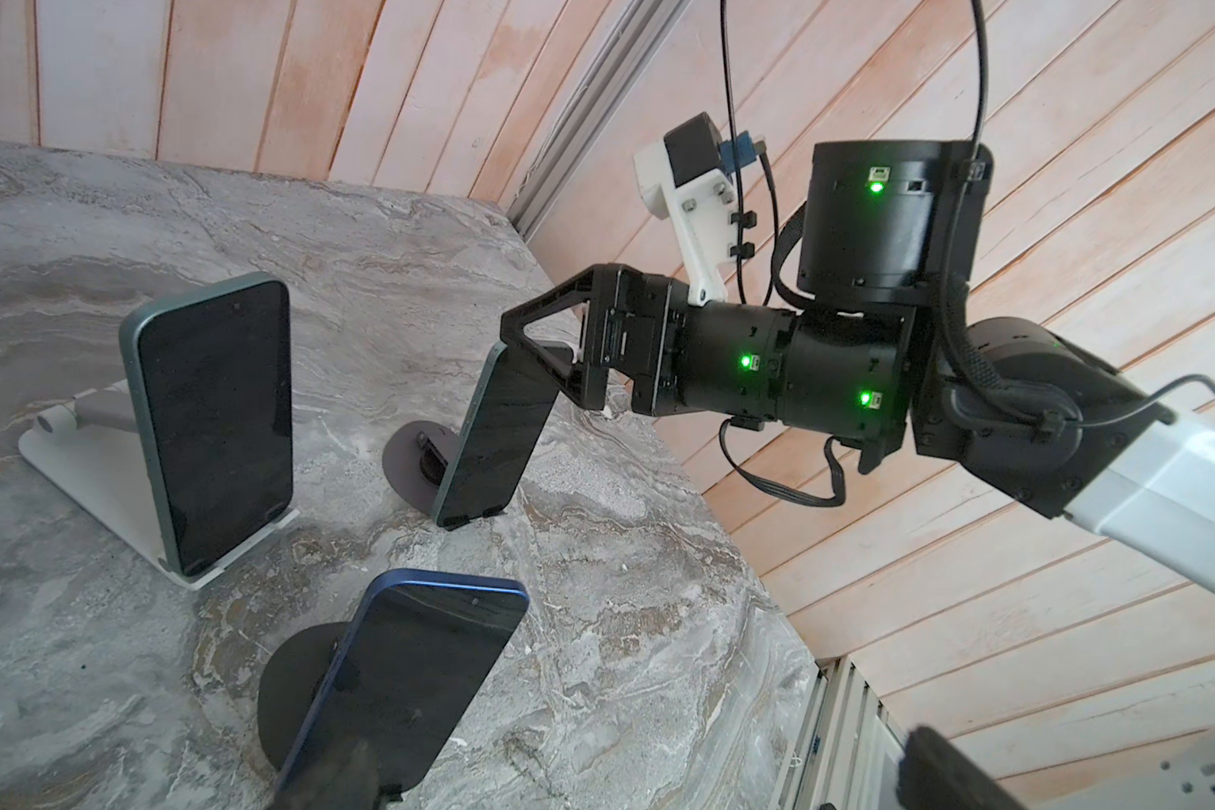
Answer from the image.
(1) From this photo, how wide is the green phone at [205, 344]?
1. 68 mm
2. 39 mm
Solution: 1
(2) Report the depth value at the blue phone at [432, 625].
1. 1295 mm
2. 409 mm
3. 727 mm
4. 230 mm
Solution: 4
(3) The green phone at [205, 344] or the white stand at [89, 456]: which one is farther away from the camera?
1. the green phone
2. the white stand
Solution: 2
